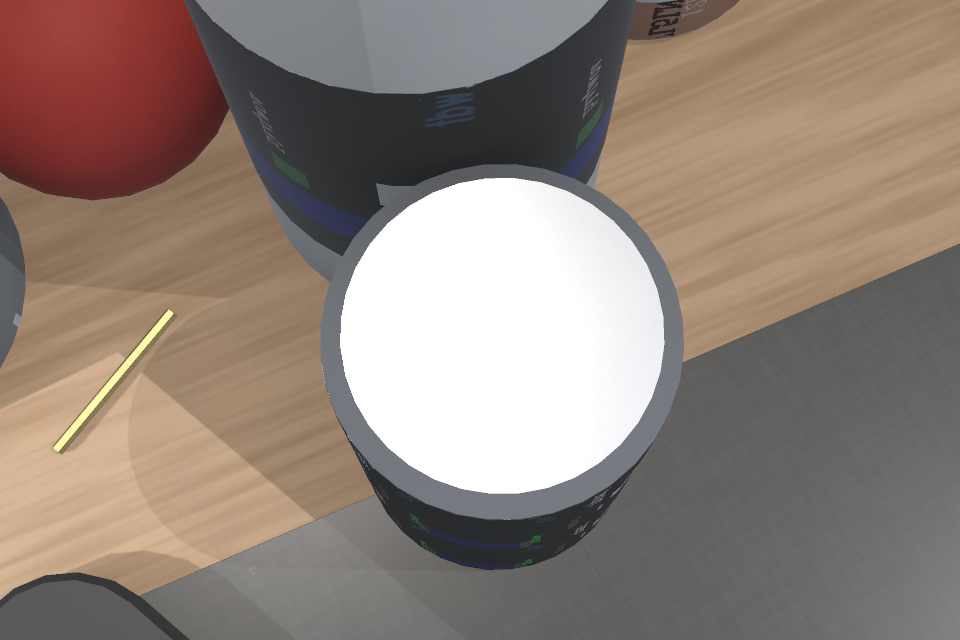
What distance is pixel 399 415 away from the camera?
286 millimetres

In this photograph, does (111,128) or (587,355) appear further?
(111,128)

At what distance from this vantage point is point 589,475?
28.4 cm

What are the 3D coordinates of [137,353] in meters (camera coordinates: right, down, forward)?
(-0.087, 0.008, 0.410)

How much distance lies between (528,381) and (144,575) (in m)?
0.155

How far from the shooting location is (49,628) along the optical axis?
387 millimetres

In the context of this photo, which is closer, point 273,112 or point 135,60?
point 273,112

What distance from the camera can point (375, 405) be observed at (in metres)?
0.286

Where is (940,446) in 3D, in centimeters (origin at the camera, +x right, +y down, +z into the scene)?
(11.6, 3.2, 40.8)

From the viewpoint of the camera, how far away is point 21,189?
0.423 meters

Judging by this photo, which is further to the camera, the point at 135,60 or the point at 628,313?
the point at 135,60

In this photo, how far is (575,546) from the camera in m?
0.402

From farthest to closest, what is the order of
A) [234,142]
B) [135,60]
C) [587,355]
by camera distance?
1. [234,142]
2. [135,60]
3. [587,355]

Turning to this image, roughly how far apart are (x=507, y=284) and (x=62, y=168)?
13.6cm

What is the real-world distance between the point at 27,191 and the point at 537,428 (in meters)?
0.196

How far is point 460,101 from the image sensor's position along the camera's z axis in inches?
10.65

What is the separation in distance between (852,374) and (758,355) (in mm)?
24

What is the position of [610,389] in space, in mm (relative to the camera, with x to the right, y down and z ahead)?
(23, 12, 287)

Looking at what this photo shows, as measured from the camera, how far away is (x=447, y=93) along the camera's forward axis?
266mm

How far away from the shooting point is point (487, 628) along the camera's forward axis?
1.305ft

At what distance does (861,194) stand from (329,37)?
21.6 cm

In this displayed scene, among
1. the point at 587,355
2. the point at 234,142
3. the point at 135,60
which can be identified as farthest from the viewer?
the point at 234,142

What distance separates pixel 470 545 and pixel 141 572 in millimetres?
103
